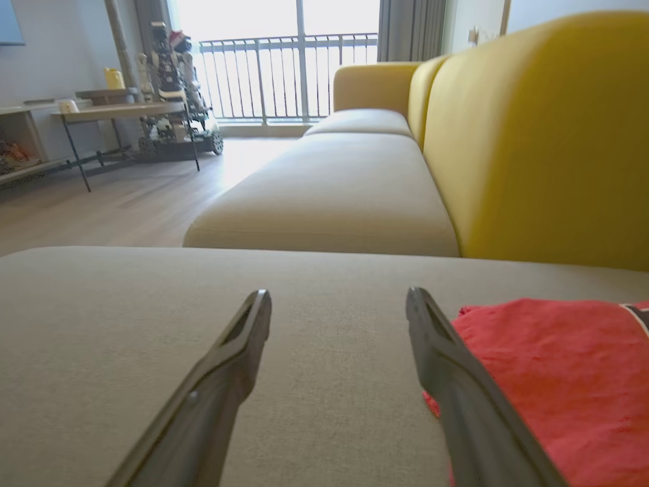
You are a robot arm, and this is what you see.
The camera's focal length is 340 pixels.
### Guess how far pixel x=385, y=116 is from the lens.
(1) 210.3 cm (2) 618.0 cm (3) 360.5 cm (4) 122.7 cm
(1)

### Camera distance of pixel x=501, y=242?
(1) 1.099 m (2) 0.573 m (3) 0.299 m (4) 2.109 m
(2)

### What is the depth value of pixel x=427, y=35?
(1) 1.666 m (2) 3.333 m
(2)

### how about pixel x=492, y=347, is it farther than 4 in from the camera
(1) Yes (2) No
(1)

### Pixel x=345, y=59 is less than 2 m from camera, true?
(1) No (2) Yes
(1)

